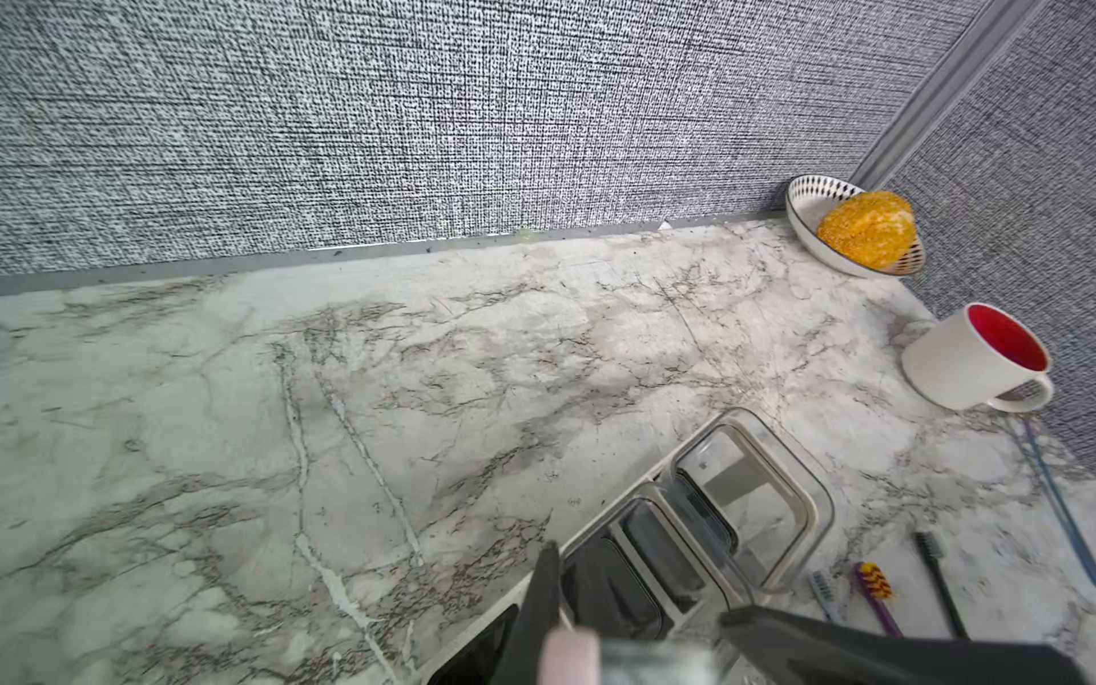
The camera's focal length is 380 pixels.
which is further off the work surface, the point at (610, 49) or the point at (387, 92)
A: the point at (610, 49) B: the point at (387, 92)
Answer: A
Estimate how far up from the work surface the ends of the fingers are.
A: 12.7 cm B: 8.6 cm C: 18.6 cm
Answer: C
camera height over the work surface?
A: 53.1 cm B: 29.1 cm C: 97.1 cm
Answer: B
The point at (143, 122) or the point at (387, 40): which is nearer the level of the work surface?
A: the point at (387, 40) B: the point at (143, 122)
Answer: B
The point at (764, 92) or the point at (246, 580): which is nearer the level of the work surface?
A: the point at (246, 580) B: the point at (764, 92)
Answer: A
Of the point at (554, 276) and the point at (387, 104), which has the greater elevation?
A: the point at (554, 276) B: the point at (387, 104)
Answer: B
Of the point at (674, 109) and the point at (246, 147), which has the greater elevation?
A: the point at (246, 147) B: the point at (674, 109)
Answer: B
